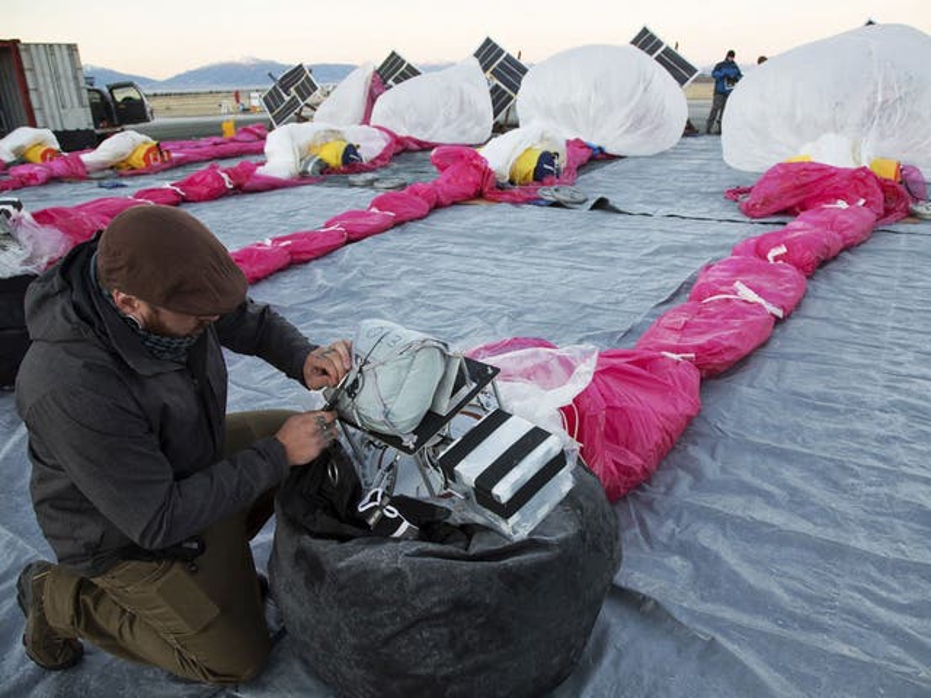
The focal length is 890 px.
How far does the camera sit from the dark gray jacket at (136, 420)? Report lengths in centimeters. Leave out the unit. 178.3
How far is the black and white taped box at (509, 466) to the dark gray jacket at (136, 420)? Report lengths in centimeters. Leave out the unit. 76.1
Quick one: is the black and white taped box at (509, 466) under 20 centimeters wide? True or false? False.
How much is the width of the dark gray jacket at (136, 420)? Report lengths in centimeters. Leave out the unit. 57.4
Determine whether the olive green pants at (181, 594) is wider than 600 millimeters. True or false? False.
